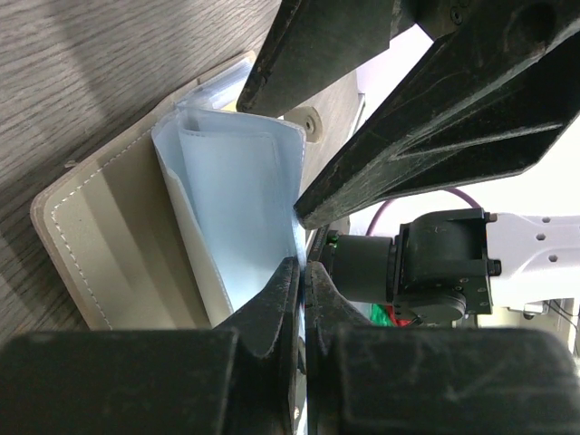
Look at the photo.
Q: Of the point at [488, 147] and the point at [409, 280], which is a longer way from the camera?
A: The point at [409, 280].
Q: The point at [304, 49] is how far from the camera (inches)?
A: 5.1 in.
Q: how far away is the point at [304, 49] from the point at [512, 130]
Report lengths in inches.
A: 2.7 in.
